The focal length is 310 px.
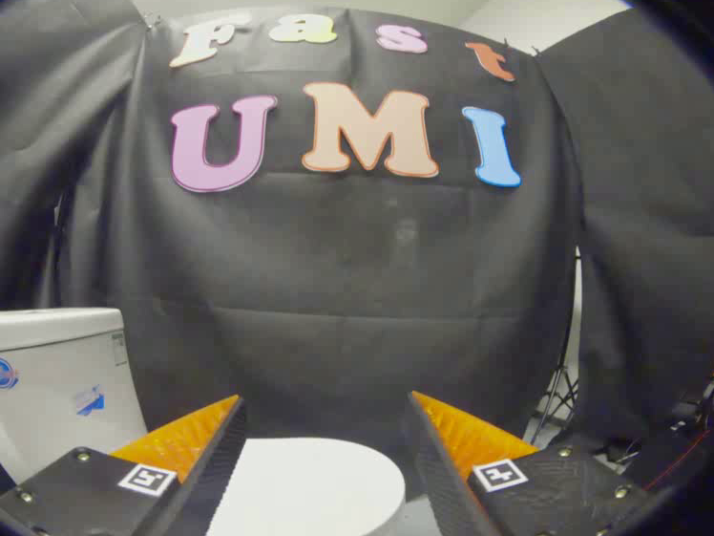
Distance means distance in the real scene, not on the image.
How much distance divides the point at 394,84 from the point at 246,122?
1.548 feet

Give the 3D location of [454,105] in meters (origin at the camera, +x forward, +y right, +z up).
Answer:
(0.830, 0.319, 0.586)

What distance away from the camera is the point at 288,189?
761 mm

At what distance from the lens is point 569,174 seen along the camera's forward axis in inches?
32.68

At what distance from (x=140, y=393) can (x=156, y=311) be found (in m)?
0.289

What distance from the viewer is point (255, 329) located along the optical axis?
715mm

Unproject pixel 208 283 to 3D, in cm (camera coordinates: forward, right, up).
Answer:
(71.9, -36.9, -4.1)

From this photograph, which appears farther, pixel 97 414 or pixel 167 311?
pixel 167 311

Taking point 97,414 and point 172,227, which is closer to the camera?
point 97,414

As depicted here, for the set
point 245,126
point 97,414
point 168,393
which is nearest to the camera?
point 97,414

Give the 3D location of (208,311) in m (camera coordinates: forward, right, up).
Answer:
(0.711, -0.369, -0.124)

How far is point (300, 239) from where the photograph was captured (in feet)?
2.462

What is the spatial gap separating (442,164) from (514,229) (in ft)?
0.942

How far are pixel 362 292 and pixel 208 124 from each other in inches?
28.19

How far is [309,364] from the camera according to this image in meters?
0.714

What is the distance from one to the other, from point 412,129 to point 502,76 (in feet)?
1.798

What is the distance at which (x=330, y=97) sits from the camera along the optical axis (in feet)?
2.591

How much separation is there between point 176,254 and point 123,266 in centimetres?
17.6

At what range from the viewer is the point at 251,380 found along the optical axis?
2.296ft

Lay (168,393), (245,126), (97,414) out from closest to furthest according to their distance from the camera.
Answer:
(97,414)
(168,393)
(245,126)

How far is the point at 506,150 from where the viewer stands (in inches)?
32.68

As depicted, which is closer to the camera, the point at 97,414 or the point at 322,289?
the point at 97,414

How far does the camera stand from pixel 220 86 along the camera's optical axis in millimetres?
767
